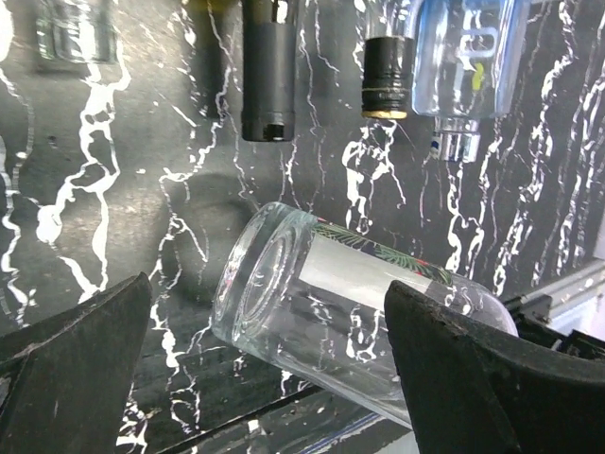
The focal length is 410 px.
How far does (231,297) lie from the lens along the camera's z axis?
207 mm

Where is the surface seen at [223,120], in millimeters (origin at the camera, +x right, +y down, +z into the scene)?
(-50, -67, 255)

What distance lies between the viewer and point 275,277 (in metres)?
0.206

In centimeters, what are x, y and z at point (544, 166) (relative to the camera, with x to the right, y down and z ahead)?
(29.1, -7.2, 51.5)

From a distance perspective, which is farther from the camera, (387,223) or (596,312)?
(596,312)

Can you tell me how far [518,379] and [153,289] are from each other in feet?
0.750

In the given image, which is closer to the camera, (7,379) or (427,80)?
(7,379)

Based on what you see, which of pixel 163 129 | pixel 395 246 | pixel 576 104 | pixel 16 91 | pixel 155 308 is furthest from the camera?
pixel 576 104

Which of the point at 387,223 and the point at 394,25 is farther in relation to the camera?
the point at 387,223

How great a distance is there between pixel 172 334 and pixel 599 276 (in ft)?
2.428

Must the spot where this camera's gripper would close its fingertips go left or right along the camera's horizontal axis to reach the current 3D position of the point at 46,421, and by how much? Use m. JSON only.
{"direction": "left", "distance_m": 0.037}

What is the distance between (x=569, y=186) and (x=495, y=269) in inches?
6.76

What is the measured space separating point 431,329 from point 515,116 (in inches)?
16.44

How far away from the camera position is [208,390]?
30.3 cm

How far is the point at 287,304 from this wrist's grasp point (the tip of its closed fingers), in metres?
0.060

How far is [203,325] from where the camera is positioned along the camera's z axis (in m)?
0.286

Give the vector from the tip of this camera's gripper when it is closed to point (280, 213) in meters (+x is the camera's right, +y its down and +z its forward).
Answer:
(0.001, -0.027, 0.080)

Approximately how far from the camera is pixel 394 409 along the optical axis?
21.0 cm

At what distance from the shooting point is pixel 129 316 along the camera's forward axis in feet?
0.405

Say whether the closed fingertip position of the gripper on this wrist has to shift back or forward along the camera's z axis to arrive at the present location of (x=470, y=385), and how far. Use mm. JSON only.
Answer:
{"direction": "back", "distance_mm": 64}

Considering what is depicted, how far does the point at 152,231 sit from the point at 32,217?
6.6 centimetres

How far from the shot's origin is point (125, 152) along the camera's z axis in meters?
0.224

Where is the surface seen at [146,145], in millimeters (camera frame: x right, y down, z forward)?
(-90, -47, 231)

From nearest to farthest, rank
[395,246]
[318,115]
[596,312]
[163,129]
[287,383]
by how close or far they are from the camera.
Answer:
[163,129] < [318,115] < [287,383] < [395,246] < [596,312]

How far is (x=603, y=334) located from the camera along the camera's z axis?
74.9 centimetres

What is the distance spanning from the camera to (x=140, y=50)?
0.216 metres

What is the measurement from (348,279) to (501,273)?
0.393 m
